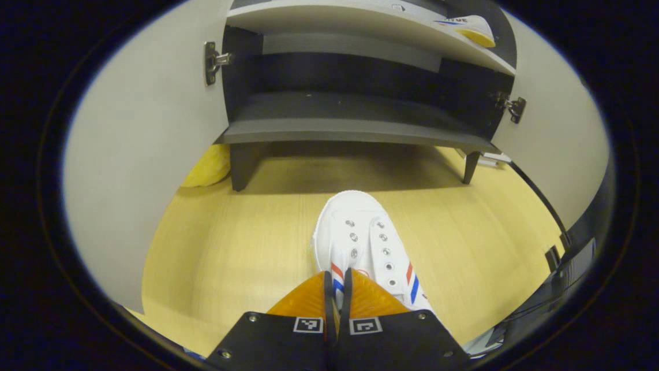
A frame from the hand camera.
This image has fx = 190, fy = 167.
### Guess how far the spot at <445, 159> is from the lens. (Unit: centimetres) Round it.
roughly 38 centimetres

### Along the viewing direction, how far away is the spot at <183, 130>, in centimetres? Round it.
roughly 10 centimetres

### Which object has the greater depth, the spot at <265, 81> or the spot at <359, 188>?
the spot at <265, 81>

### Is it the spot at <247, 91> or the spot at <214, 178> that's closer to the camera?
the spot at <214, 178>

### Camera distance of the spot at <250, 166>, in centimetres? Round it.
roughly 27 centimetres

